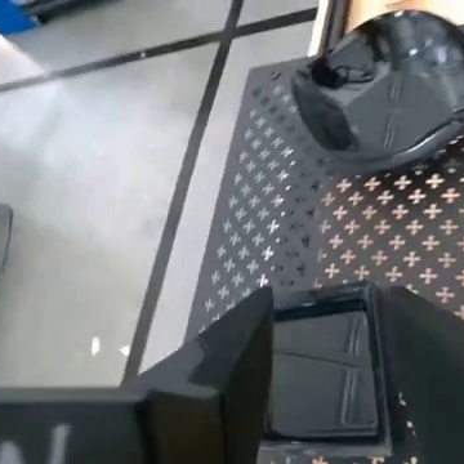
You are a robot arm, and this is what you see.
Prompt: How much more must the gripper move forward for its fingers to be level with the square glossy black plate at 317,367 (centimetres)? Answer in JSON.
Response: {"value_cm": 5.2}

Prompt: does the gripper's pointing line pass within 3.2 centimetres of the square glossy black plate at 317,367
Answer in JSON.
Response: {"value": false}

